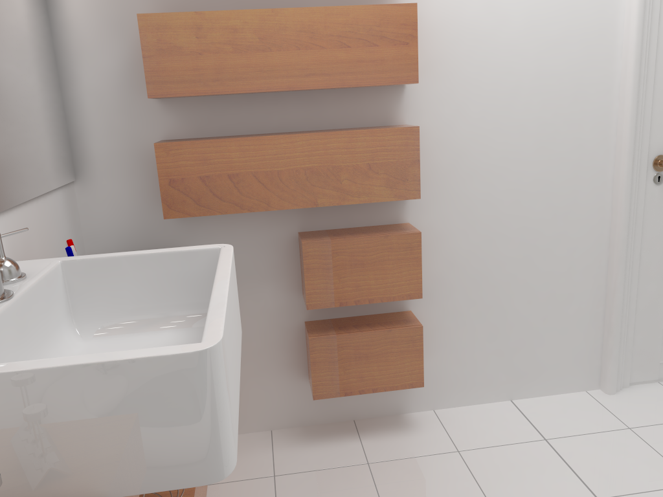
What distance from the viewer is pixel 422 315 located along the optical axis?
7.39 feet

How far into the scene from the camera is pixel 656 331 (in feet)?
7.90

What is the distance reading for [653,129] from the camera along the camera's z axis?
2191 millimetres

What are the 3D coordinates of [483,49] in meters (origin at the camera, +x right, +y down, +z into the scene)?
(0.54, -0.71, 2.04)

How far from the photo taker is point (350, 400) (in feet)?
7.54

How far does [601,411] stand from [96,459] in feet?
6.74

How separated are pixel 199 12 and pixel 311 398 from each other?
1.45m

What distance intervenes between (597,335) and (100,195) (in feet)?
6.61

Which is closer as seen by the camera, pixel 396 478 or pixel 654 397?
pixel 396 478

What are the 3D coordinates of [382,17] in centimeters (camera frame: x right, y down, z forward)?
(16, -73, 181)

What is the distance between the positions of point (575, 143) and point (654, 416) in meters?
1.10

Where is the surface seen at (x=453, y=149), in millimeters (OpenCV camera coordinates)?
(448, -365, 2108)

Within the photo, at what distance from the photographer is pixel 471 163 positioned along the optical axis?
6.99 ft

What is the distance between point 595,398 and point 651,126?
1110 mm

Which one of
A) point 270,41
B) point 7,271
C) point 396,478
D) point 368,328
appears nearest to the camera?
point 7,271

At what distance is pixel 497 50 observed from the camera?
6.70ft

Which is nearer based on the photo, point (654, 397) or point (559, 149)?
point (559, 149)

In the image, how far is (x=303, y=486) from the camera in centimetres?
194

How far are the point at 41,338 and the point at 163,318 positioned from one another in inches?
11.4

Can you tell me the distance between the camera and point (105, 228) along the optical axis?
6.58 feet

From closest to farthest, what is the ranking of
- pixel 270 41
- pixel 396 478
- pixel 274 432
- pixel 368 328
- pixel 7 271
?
1. pixel 7 271
2. pixel 270 41
3. pixel 396 478
4. pixel 368 328
5. pixel 274 432

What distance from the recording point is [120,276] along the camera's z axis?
140cm
